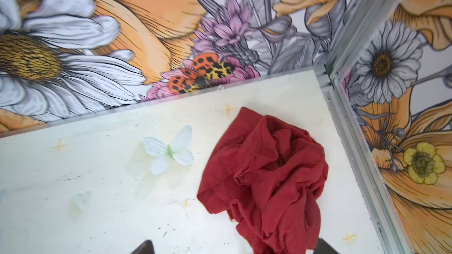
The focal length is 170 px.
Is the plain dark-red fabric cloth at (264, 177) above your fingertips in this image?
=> yes
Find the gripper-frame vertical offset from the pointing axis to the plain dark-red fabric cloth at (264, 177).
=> down by 1.4 inches
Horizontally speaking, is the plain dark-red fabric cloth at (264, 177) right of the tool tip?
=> yes
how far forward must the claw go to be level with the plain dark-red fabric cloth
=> 4.5 inches
